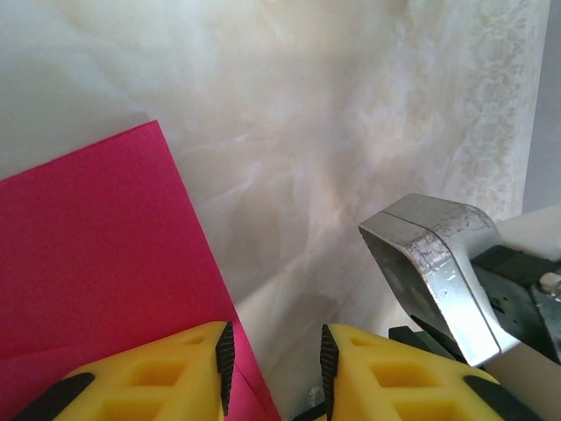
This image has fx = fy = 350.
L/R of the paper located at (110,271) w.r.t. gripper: left
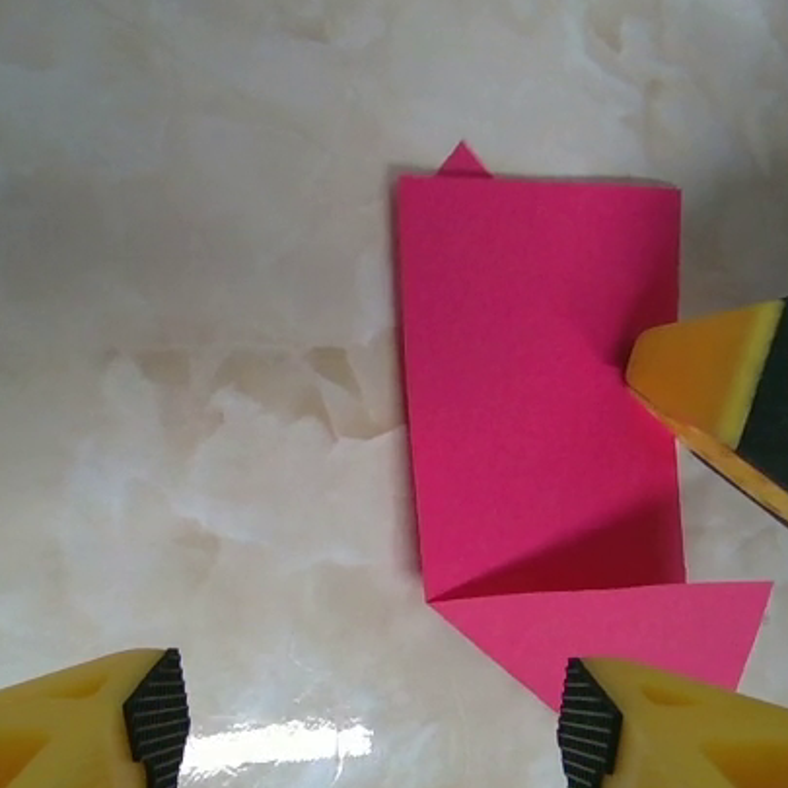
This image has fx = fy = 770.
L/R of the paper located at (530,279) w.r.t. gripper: right
